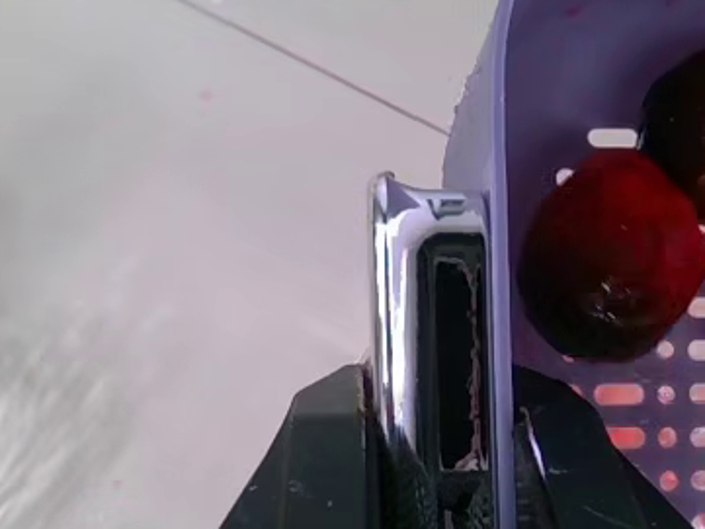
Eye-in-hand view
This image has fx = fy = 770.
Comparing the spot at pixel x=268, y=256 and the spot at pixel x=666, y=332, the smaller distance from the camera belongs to the spot at pixel x=666, y=332.
